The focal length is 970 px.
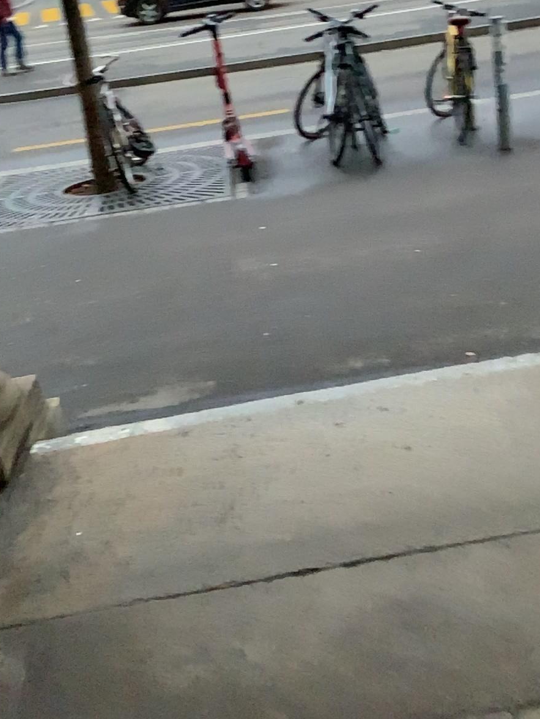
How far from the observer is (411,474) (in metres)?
2.65

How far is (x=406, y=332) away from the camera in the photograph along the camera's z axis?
407cm

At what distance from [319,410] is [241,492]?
48 cm

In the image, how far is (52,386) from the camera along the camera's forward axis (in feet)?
13.3

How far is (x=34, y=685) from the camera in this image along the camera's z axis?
215 cm

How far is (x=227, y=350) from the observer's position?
4163 mm

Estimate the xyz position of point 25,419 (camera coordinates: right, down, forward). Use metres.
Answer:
(-0.79, 0.19, 3.22)

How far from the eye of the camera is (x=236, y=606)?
227cm

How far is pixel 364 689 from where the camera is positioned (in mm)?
1963

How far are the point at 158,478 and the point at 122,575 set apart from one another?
454 millimetres

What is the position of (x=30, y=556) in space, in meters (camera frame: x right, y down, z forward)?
(-0.62, 0.51, 2.60)

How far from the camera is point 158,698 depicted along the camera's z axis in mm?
2046

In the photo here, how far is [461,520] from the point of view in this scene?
2.42 metres

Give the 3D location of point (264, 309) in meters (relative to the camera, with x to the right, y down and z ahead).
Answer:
(-0.03, -0.24, 4.55)
